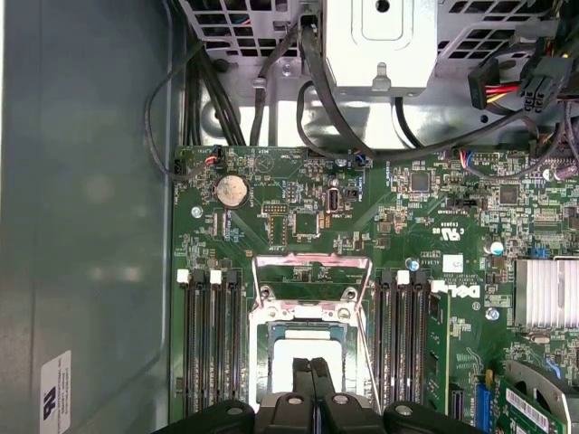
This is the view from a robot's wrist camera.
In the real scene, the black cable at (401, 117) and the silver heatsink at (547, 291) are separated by 14.4cm, point to point.
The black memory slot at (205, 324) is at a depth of 23.1cm.
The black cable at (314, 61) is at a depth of 16.3cm.
